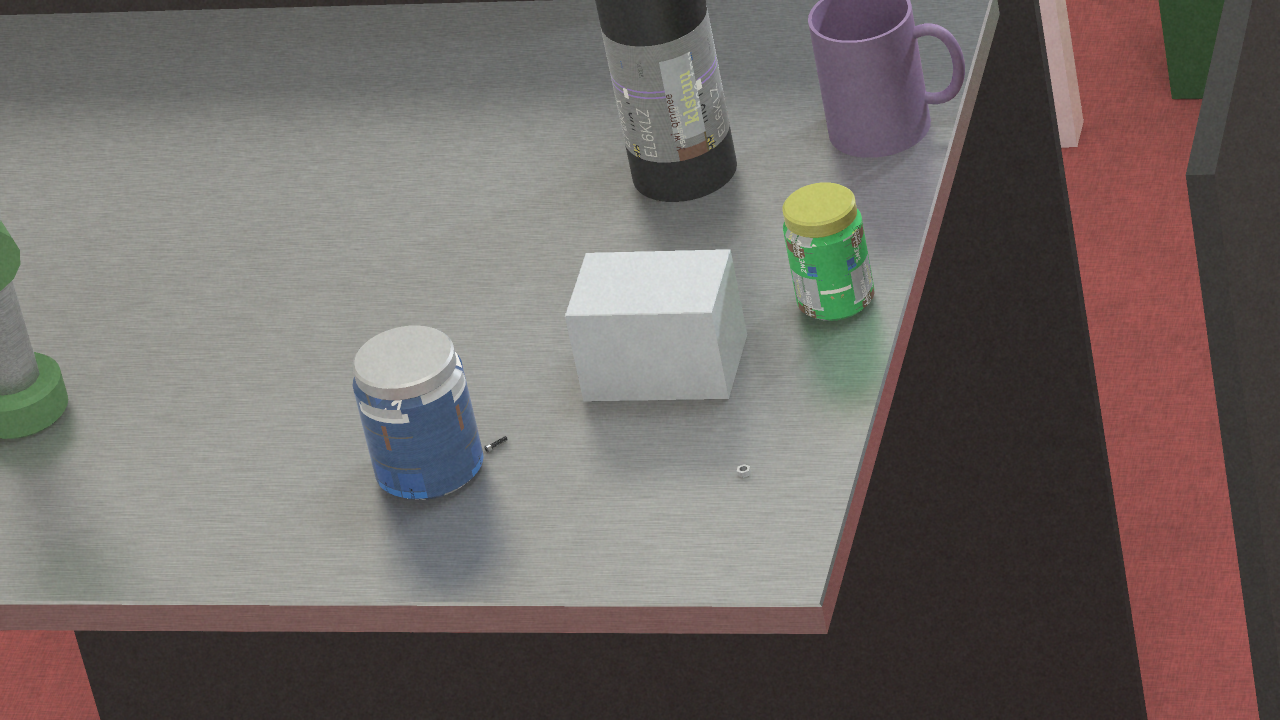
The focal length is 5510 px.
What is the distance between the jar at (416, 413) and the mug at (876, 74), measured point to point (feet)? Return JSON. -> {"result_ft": 1.8}
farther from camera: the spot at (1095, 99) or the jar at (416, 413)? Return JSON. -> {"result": "spot at (1095, 99)"}
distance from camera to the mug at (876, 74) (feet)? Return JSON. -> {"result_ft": 14.7}
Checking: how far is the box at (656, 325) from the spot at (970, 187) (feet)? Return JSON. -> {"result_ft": 2.5}
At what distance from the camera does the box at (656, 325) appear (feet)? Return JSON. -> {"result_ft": 14.0}
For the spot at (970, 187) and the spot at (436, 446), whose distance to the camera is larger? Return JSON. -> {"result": "spot at (970, 187)"}
